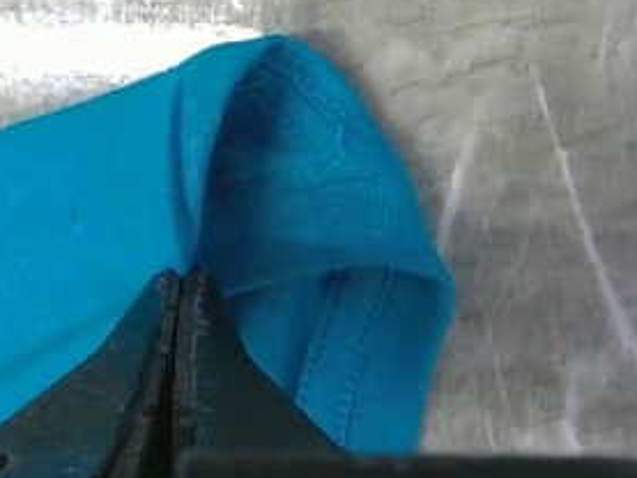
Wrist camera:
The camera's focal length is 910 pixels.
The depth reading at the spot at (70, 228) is 168mm.
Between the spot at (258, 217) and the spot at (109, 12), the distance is 46mm.
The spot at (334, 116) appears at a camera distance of 152mm.
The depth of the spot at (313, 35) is 153mm.
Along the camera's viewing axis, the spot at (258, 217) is 157mm out.
